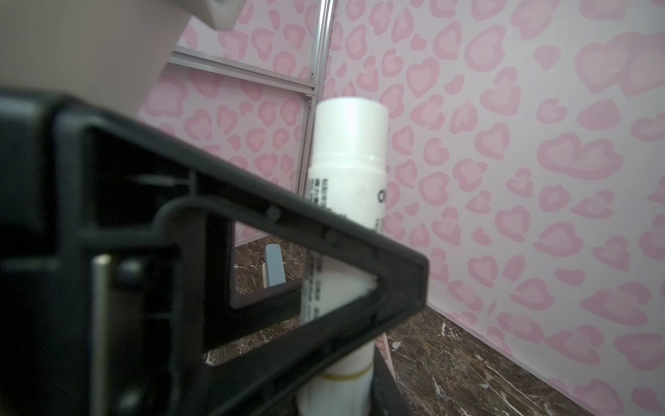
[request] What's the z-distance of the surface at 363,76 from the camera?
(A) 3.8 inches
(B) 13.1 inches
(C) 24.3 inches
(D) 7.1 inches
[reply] C
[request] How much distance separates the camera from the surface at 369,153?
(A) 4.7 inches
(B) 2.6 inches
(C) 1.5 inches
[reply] B
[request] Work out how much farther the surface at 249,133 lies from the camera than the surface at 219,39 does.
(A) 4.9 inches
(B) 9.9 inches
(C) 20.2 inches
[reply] A
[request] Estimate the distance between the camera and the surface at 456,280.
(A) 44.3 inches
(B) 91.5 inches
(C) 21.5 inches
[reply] C
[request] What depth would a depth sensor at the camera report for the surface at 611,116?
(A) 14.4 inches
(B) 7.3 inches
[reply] A
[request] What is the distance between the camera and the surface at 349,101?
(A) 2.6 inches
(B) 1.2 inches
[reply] A
